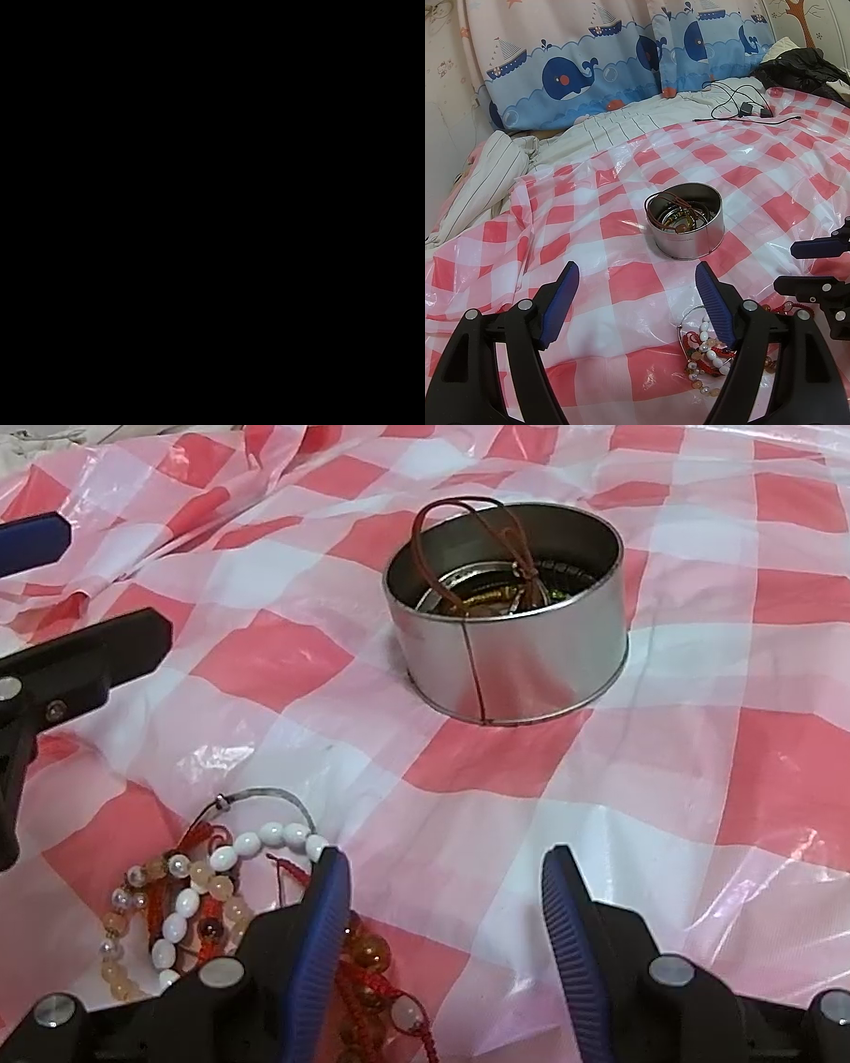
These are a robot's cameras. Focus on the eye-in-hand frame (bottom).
(1) Before I do anything, I need to know how wide the round metal tin at (537,667) is. (in millimetres) A rough figure will do. Answer in JSON.
Solution: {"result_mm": 88}
(2) how far away is the round metal tin at (537,667) from the camera in this shot
(in millimetres) A rough figure will do. Answer in JSON.
Solution: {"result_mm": 204}
